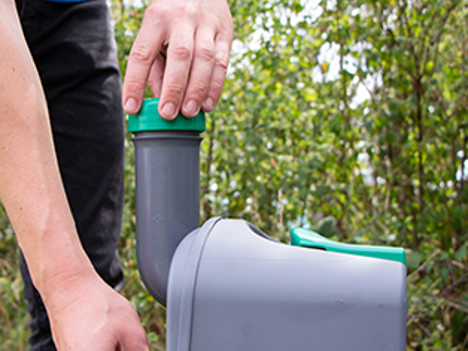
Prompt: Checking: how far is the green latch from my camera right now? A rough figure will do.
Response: 78 cm

